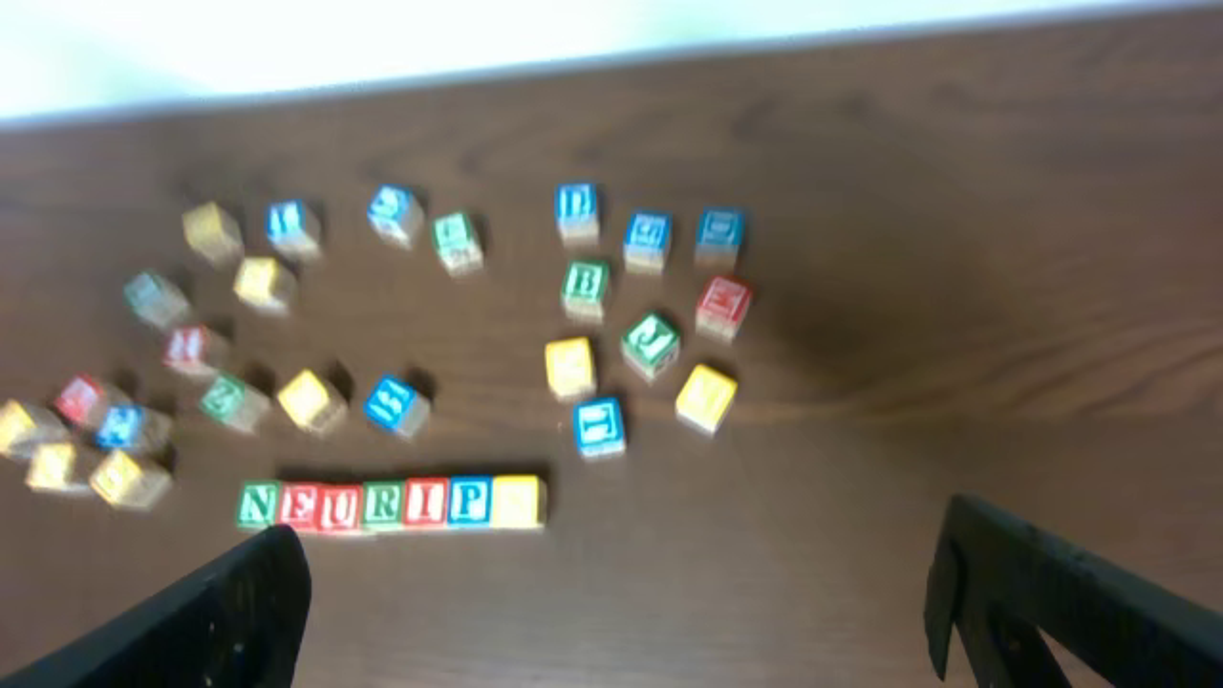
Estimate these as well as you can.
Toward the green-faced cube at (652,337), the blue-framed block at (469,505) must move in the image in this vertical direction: up.
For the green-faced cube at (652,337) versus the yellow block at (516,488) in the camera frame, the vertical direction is up.
